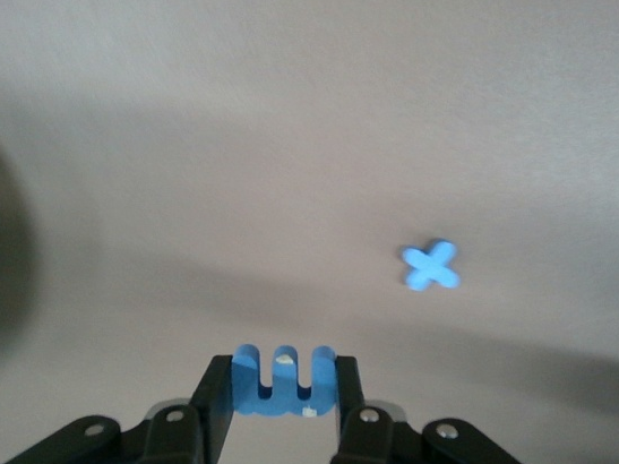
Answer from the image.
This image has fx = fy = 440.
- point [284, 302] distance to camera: 24.0 centimeters
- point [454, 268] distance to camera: 22.7 centimeters
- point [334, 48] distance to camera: 21.0 centimeters
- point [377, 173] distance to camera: 22.1 centimeters
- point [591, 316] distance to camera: 22.6 centimeters
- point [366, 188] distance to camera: 22.3 centimeters
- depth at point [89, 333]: 25.4 centimeters
